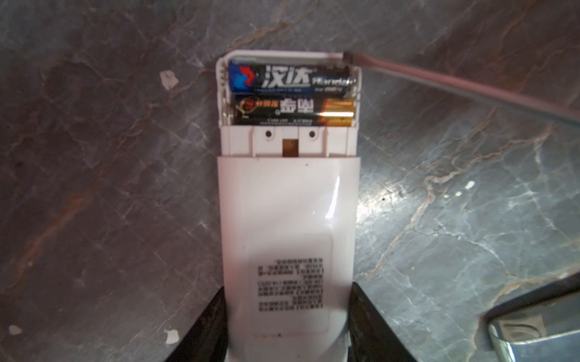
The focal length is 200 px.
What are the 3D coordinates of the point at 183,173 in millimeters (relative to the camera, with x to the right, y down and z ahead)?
(-46, -3, 90)

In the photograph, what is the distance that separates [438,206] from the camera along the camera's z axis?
93mm

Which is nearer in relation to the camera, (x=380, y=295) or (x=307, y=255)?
(x=307, y=255)

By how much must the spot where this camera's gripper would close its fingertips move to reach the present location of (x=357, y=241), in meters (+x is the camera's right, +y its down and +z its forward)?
(0.033, -0.024, 0.001)

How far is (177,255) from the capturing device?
0.10 m

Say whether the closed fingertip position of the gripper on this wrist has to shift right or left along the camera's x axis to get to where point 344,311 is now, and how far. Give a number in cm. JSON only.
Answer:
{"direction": "right", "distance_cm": 2.4}

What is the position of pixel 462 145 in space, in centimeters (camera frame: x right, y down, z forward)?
(7.6, -1.4, 8.8)

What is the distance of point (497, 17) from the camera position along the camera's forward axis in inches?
3.14

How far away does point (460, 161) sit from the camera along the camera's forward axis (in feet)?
0.29

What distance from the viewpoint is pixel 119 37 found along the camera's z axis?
0.08 metres

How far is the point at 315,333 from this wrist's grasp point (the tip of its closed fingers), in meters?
0.02

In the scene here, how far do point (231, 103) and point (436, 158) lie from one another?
88 millimetres

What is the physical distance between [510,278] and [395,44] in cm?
11.7

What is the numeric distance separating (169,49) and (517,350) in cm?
19.4

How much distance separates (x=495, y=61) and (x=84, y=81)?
168 millimetres

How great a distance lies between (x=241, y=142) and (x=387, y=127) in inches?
2.41

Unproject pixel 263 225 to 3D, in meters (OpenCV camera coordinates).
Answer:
(-0.009, 0.016, 0.074)

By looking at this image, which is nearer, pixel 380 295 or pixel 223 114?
pixel 223 114

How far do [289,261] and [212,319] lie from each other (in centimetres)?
3.4

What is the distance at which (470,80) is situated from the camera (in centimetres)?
8.4

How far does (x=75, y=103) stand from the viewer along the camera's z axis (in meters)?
0.09

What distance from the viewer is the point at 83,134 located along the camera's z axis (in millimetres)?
87

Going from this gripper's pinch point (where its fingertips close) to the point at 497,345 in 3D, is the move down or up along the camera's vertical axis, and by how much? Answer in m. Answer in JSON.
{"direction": "down", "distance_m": 0.023}

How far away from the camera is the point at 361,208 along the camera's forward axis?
0.304 feet
